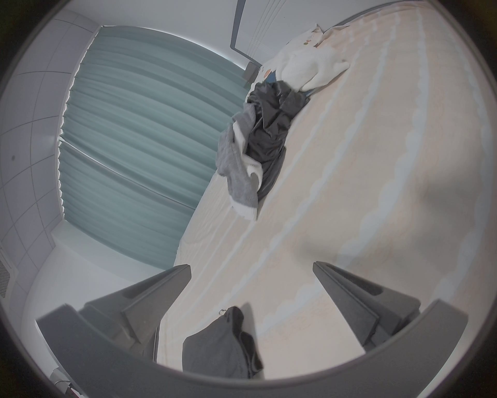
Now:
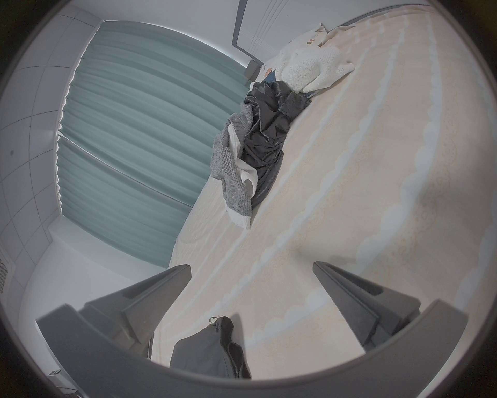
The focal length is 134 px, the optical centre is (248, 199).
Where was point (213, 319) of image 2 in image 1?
[223, 311]
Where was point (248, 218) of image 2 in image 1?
[254, 209]
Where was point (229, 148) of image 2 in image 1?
[235, 144]
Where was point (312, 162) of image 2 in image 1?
[314, 154]
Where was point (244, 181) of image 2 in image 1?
[250, 174]
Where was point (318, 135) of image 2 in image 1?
[318, 129]
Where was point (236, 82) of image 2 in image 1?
[235, 84]
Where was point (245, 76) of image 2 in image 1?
[243, 78]
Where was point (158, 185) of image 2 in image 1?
[161, 187]
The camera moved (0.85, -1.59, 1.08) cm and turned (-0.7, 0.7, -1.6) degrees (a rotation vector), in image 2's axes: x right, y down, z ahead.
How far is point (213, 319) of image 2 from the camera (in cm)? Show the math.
In image 1: (223, 311)
Lens distortion: too large to triangulate
Estimated depth ≈ 17.6 cm
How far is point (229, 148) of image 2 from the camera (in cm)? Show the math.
In image 1: (235, 144)
Lens distortion: small
Without the rotation = (235, 144) rotated by (0.7, -0.7, 1.6) degrees = (235, 142)
Shift in x = 235 − 229 = 6 px, too small to triangulate
Estimated depth ≈ 22.3 cm
